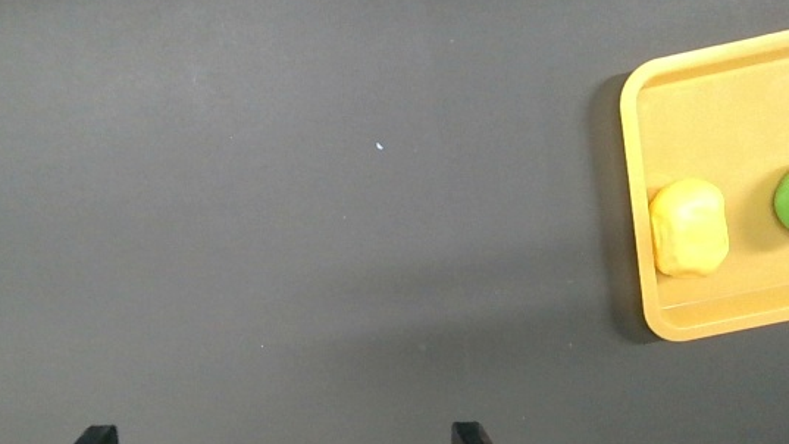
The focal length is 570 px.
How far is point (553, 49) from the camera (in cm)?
51.2
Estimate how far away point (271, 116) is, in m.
0.522
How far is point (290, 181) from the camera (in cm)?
53.2
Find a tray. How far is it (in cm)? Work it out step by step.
Position in the image: (705, 113)
Endpoints: (704, 49), (704, 335)
Size in pixels = 335 - 49 = 286 px
True size ~ 26.1 cm
Distance from the camera = focal length * true size / size in pixels = 570 * 26.1 / 286 = 52.0 cm
